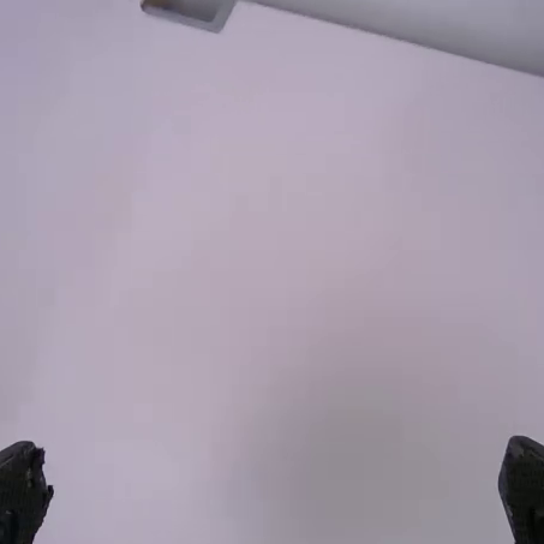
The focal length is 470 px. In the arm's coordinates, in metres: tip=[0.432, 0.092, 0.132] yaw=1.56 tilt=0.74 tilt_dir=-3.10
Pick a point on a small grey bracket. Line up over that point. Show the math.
Small grey bracket: at (213, 23)
Going straight down, the gripper lands at: (289, 445)
Offset right in the picture ≈ -0.049 m
Offset up in the picture ≈ 0.283 m
Picture right, in the arm's axes = (cos(yaw), sin(yaw)) = (cos(1.56), sin(1.56)) = (0.011, 1.000)
Picture up, in the arm's axes = (-sin(yaw), cos(yaw)) = (-1.000, 0.011)
Move = offset right × picture right + offset up × picture up = -0.049 × (0.011, 1.000) + 0.283 × (-1.000, 0.011) = (-0.284, -0.046) m
Goal = tip + move = (0.432, 0.092) + (-0.284, -0.046) = (0.148, 0.046) m
Length of the move = √((-0.284)² + (-0.046)²) = 0.288 m
Already lined up (within 0.02 m)? 0.288 ≥ 0.02, so no
